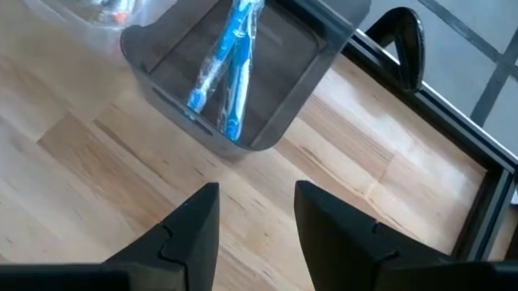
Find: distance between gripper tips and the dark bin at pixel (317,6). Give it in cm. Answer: 28.2 centimeters
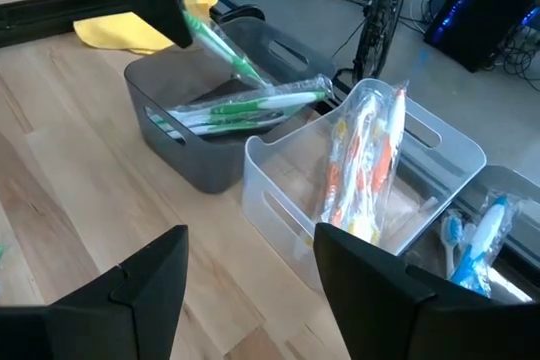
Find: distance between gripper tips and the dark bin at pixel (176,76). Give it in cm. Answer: 33.5 centimeters
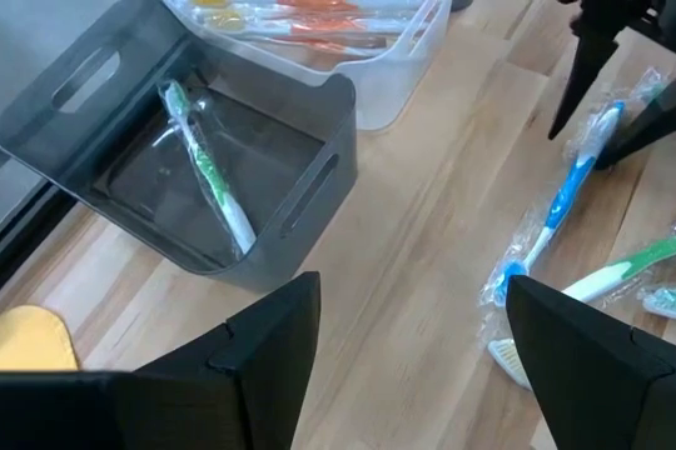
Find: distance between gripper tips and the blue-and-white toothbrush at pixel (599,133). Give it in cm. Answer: 24.8 centimeters
